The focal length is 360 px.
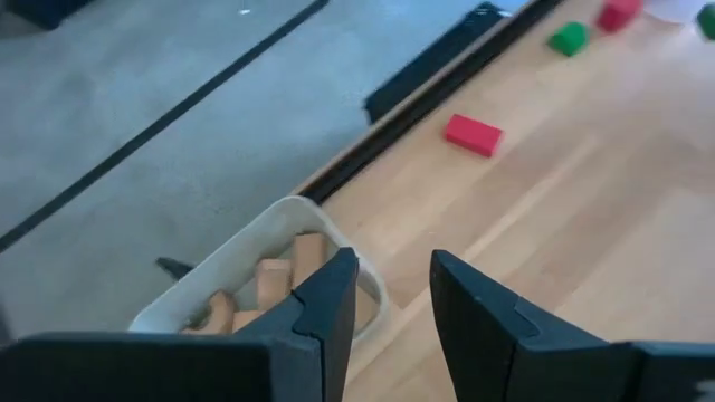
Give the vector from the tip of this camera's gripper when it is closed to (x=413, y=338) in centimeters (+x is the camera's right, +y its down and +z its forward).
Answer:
(4.0, 10.8, 23.5)

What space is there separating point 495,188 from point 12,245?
1950 mm

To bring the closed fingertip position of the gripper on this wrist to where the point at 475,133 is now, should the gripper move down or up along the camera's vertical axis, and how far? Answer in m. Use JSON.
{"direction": "up", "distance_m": 0.100}

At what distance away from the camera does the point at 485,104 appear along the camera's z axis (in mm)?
432

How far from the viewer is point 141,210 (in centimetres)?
145.2

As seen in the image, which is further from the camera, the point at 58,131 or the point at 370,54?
the point at 58,131

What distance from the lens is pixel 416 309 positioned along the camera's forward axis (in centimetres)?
35.4

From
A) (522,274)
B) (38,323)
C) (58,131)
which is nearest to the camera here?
(522,274)

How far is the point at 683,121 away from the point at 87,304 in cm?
172.2

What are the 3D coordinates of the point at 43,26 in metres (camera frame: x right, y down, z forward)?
(-1.782, -1.006, 2.010)

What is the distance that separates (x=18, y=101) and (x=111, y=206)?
97.2cm

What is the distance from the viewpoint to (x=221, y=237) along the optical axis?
4.408ft

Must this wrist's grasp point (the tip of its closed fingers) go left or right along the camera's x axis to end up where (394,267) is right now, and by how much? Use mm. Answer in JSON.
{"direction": "right", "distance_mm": 25}

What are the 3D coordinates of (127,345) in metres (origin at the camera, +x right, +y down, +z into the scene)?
(-0.023, 0.014, 0.035)

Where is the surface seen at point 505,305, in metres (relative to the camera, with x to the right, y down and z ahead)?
(0.028, 0.019, 0.070)

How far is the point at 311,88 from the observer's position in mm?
1560

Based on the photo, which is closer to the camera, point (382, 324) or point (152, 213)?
point (382, 324)

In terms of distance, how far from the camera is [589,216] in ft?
1.190

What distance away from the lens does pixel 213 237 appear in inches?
53.12

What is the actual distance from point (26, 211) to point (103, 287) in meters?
0.595

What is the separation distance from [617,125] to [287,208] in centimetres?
36.8

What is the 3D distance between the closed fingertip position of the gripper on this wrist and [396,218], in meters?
0.286

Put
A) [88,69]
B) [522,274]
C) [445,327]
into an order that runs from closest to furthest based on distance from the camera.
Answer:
[445,327], [522,274], [88,69]

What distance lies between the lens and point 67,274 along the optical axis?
139.4 cm

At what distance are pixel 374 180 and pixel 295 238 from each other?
0.112 m

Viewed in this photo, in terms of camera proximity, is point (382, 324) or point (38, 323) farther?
point (38, 323)

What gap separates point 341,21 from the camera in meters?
1.698
